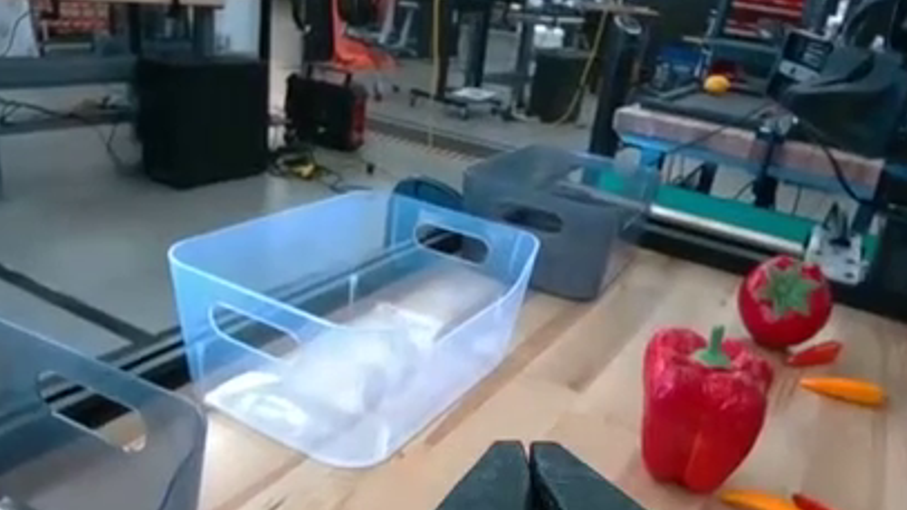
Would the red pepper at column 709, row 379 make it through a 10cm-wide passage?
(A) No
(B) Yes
(B)
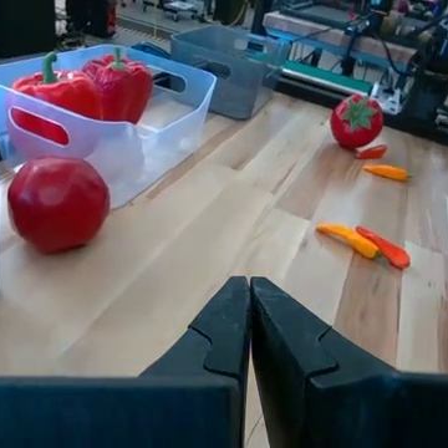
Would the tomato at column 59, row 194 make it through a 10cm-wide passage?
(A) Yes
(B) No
(A)
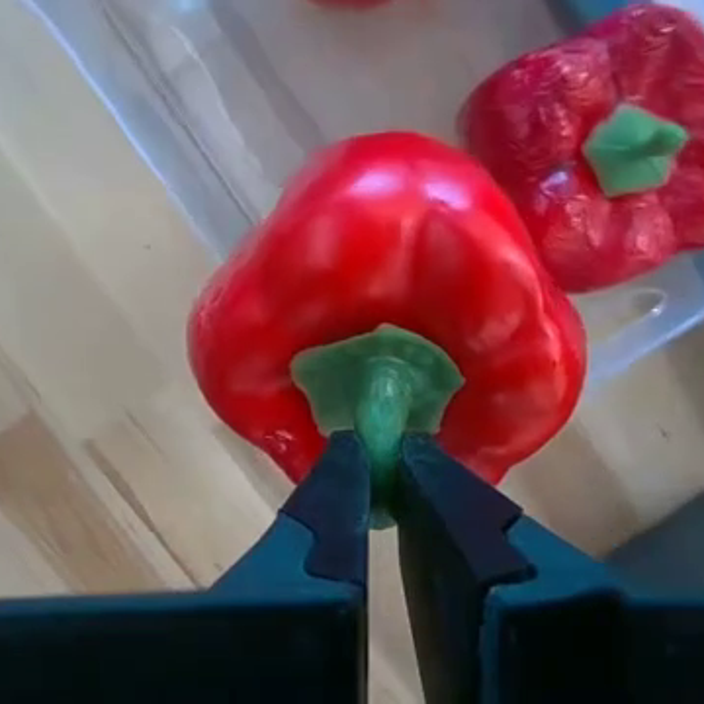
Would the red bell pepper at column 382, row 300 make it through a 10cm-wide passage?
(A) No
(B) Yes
(B)
